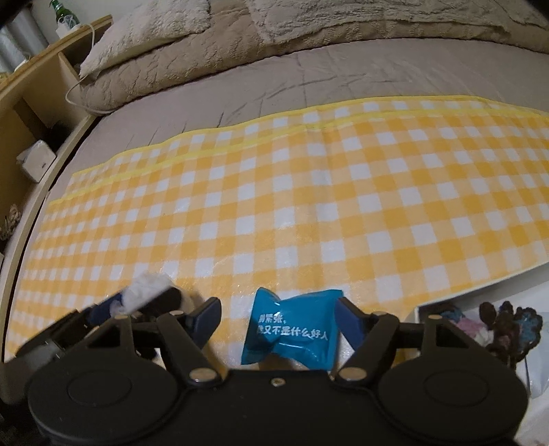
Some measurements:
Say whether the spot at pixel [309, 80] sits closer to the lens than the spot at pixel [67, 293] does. No
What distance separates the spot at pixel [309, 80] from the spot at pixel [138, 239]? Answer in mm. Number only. 346
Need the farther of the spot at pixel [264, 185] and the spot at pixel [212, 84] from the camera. spot at pixel [212, 84]
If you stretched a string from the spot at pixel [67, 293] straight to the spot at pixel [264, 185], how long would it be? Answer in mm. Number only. 296
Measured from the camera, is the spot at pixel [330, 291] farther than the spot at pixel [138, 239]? No
